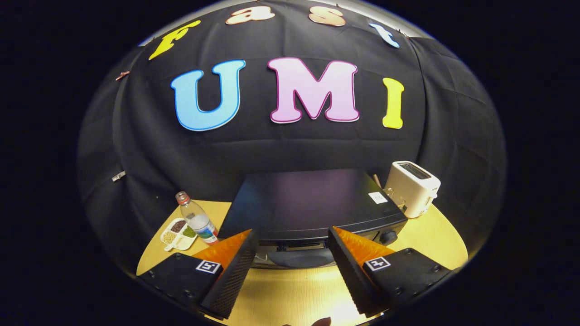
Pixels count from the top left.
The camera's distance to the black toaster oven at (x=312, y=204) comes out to 0.267 metres.
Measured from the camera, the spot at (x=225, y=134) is 0.518 metres away.
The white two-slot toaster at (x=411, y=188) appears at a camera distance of 0.397 metres.
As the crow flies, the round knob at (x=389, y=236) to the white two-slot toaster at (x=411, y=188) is 0.314 metres.
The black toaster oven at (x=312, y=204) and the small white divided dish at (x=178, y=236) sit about 0.462 metres from each other.
